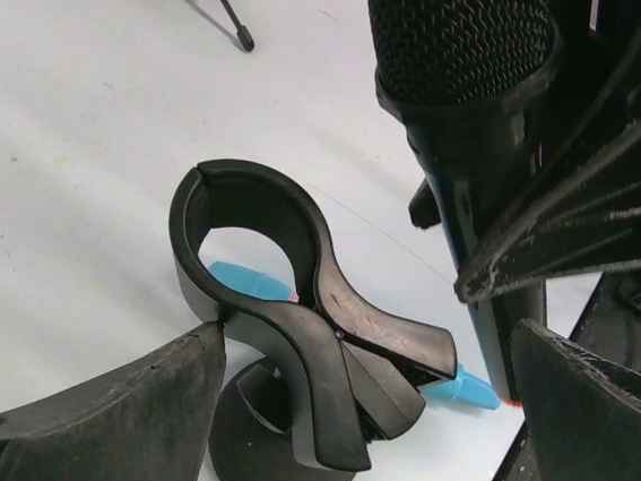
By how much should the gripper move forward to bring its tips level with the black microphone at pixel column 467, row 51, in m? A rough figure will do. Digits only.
0.03
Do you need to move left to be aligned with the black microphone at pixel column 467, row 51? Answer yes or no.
no
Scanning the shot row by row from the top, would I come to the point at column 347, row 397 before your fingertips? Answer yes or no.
no
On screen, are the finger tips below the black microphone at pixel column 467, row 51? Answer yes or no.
yes
